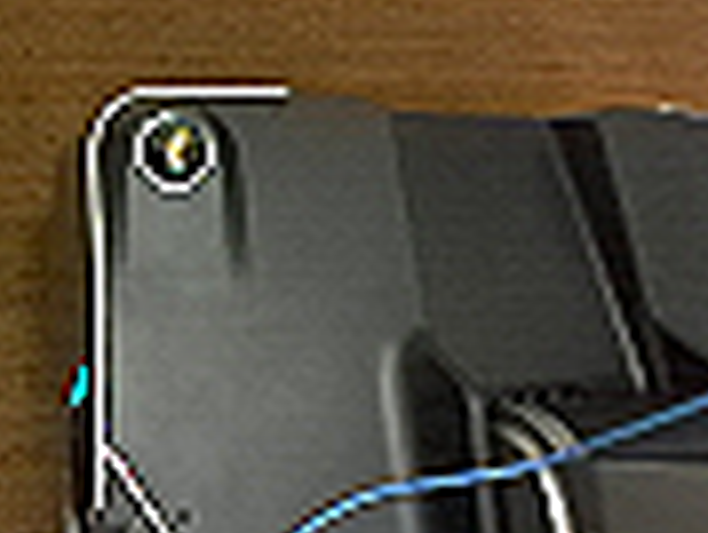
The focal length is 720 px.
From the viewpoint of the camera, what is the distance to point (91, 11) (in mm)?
761

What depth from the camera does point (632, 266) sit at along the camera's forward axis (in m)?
0.608

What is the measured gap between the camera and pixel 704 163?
2.178 feet

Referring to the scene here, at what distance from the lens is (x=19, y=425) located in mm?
663

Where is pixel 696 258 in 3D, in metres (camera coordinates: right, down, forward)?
(0.269, -0.007, 0.630)

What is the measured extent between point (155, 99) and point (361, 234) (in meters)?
0.171

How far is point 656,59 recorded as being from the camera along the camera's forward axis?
105.0 centimetres

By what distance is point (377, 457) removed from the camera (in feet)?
1.536

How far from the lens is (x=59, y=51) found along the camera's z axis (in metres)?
0.741

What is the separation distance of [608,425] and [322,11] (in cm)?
61.6

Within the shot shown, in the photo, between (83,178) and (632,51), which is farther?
(632,51)

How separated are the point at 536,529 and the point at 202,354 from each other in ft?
0.705

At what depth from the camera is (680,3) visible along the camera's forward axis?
1.098 m

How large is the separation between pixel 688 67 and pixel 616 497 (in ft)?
2.731

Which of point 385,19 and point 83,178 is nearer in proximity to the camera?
point 83,178

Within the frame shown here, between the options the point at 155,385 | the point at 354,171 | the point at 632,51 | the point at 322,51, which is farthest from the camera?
the point at 632,51

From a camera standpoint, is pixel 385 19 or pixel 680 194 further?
pixel 385 19

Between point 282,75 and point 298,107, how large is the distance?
32.9cm

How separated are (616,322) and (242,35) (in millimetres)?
502

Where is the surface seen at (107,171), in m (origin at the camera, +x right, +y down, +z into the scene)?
(-0.161, -0.063, 0.454)

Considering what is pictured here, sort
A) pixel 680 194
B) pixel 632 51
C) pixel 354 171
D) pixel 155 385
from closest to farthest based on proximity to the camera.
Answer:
pixel 155 385
pixel 354 171
pixel 680 194
pixel 632 51

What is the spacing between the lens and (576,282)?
61.8 centimetres

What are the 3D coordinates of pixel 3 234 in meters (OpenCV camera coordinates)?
(-0.354, -0.032, 0.688)
